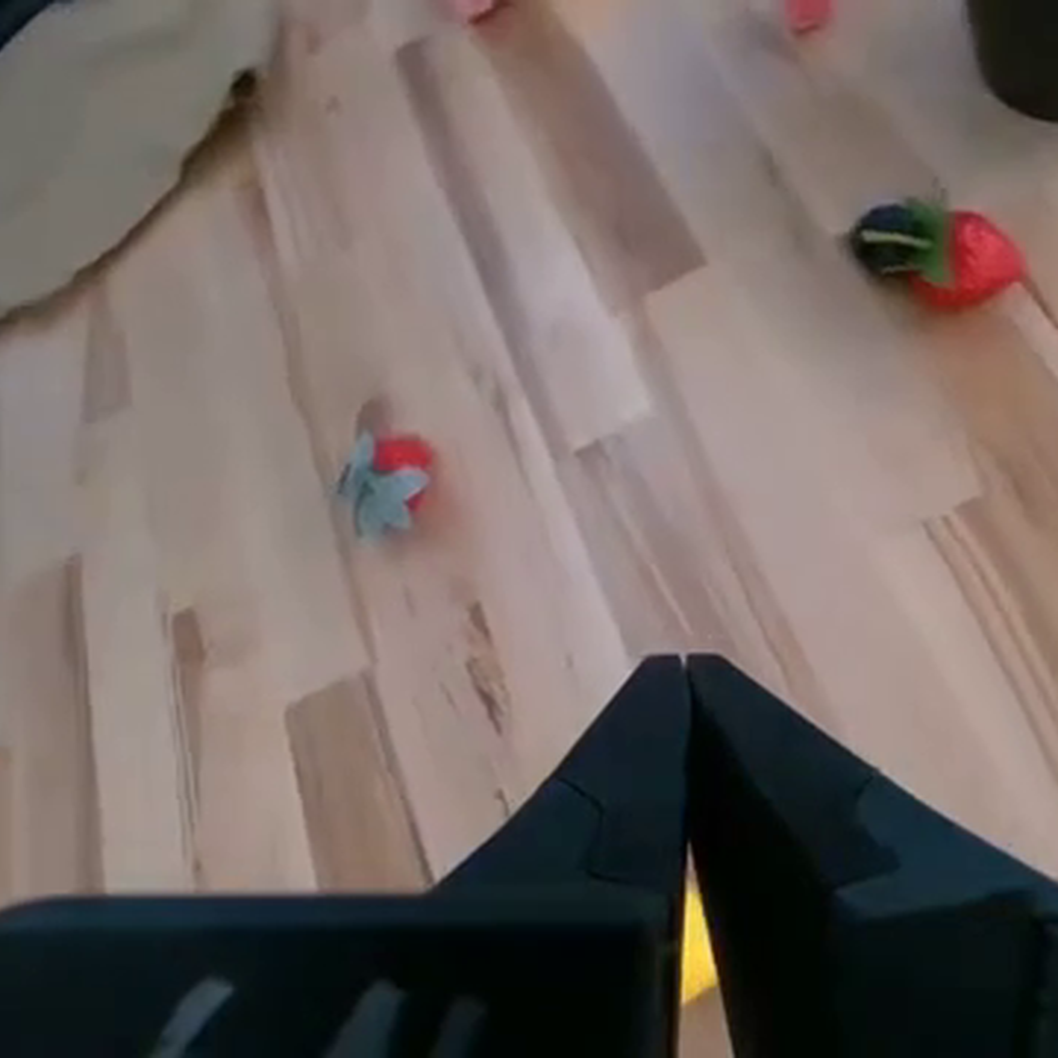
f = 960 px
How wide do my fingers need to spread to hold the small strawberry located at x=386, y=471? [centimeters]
approximately 3.1 centimeters
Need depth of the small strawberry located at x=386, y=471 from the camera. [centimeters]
approximately 35.7 centimeters
